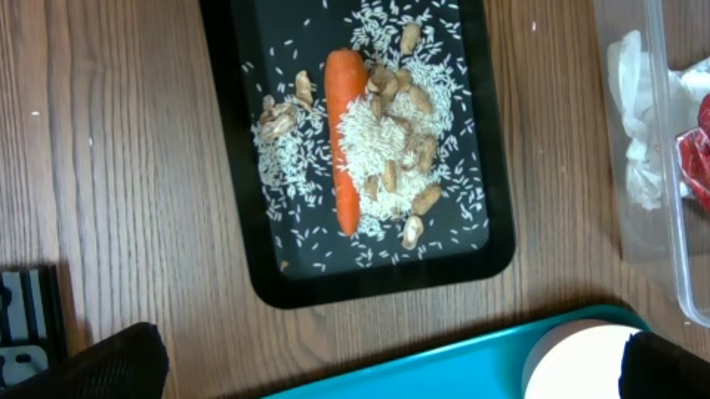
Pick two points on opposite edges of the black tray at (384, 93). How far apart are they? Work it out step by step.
Real span: about 20.3 cm
Endpoints: (223, 116), (491, 78)
Span in the image = sqrt((491 - 223)^2 + (116 - 78)^2) = 271 px
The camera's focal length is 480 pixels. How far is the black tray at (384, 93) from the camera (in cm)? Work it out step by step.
Distance = focal length * real span / span in the image = 480 * 20.3 / 271 = 36.0 cm
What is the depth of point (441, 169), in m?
0.368
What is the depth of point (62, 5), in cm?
35.2
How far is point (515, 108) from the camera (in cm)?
36.9
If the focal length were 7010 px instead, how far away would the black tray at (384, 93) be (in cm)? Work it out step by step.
Distance = focal length * real span / span in the image = 7010 * 20.3 / 271 = 525.1 cm
